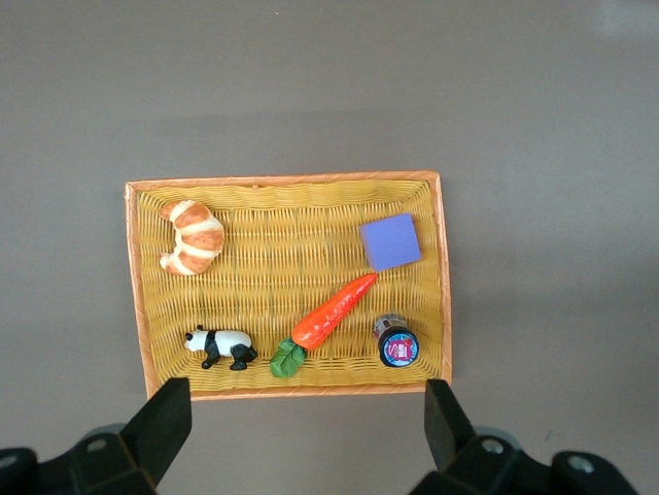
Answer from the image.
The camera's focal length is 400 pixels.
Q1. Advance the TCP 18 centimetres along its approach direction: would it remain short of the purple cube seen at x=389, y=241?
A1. yes

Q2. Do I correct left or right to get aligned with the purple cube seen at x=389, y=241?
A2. right

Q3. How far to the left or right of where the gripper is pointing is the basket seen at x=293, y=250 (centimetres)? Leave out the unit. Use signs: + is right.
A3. -4.5

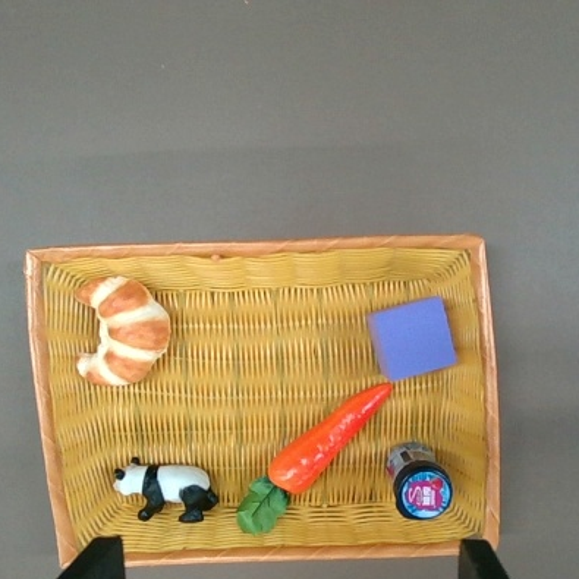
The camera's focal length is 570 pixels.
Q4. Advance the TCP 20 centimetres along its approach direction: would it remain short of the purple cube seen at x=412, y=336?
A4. yes

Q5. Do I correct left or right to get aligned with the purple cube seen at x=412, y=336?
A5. right

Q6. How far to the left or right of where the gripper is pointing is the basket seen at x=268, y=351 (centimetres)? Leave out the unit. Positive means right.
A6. -4.7

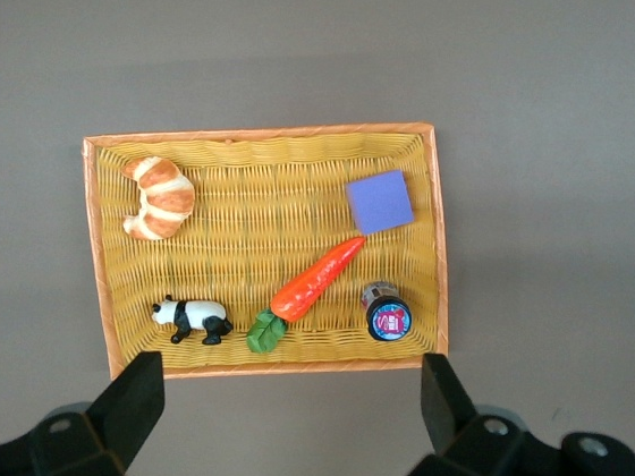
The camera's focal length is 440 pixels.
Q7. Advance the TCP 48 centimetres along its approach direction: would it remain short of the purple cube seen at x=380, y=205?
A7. no

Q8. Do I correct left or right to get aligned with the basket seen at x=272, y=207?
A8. left

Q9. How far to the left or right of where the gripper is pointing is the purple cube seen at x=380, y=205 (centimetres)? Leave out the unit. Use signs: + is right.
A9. 7.7

